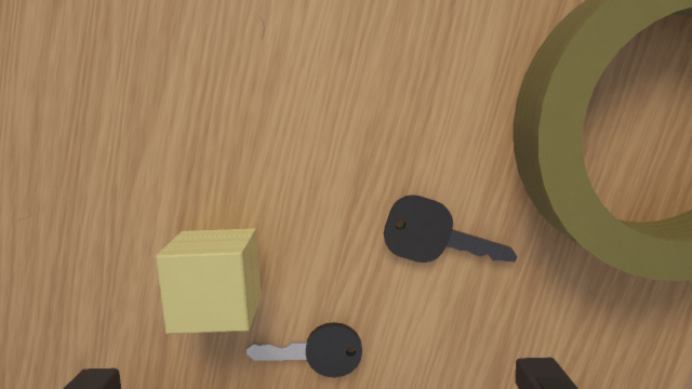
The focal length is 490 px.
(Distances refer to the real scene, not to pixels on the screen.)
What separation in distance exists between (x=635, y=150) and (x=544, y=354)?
0.290ft

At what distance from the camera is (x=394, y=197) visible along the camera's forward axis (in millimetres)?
187

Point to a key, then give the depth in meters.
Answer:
(317,350), 0.197 meters

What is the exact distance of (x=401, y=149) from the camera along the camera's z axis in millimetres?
183

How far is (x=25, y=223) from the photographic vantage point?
0.19 meters

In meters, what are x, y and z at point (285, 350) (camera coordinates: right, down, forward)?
(-0.024, 0.063, 0.198)

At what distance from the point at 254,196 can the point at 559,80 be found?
112 millimetres

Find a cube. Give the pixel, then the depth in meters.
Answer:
(210, 281), 0.164 meters

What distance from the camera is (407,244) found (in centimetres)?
18.7

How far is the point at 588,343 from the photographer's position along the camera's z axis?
0.20m

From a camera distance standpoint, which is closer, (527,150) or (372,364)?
(527,150)

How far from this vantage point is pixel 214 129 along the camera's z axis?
0.593ft

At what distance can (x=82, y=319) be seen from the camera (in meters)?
0.20

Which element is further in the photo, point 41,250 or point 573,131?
point 41,250

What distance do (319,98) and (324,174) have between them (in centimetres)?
2.8

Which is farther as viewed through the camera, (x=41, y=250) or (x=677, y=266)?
(x=41, y=250)

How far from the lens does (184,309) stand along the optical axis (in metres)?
0.17

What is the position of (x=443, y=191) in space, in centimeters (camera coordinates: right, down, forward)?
(3.7, -0.1, 18.7)

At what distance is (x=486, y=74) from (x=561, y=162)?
0.04m
